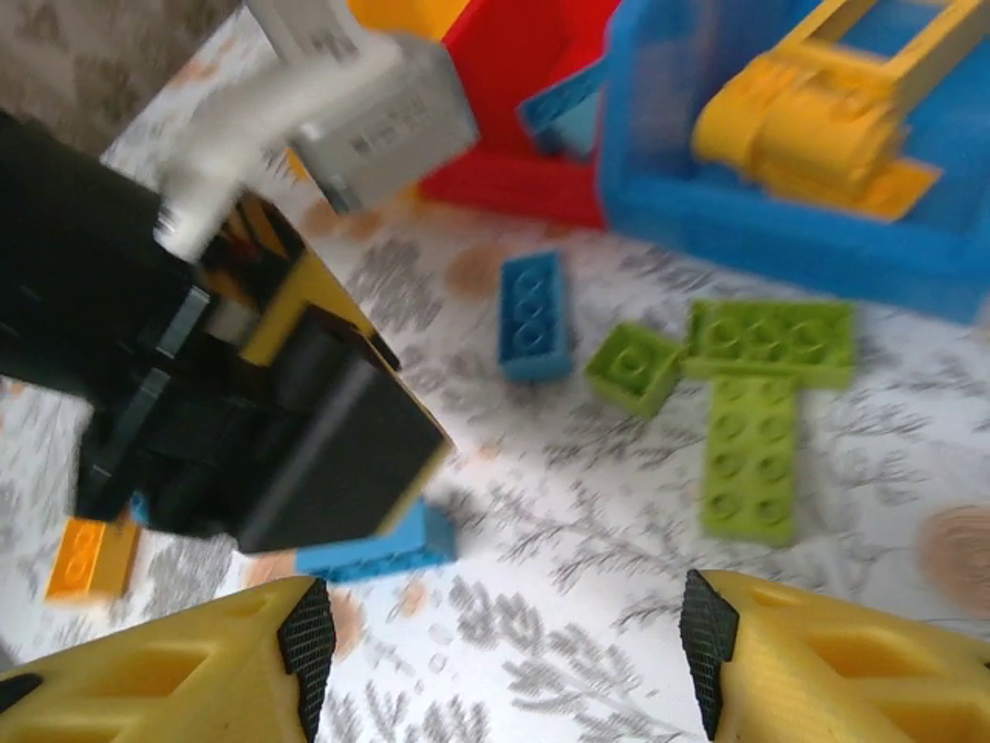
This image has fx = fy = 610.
1. Let's figure out how wide the blue brick located at x=534, y=333 is. (Unit: mm)
34 mm
2. what is distance of the blue brick located at x=534, y=333 to the camera
(Unit: mm)
293 mm
